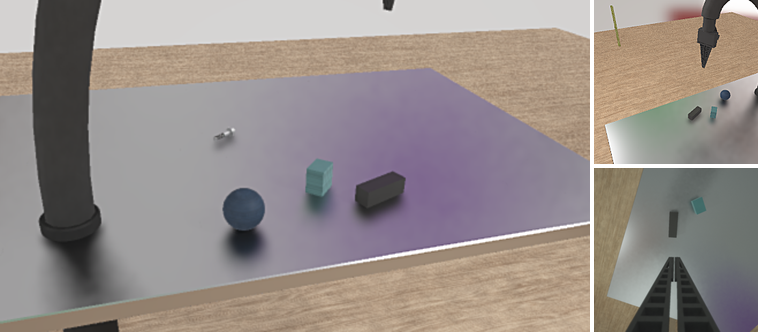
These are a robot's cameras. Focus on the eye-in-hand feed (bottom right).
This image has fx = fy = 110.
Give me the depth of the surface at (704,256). 0.50 meters
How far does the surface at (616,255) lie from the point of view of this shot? 1.52 meters
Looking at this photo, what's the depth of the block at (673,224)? 0.42 meters
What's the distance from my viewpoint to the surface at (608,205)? 1.28 meters
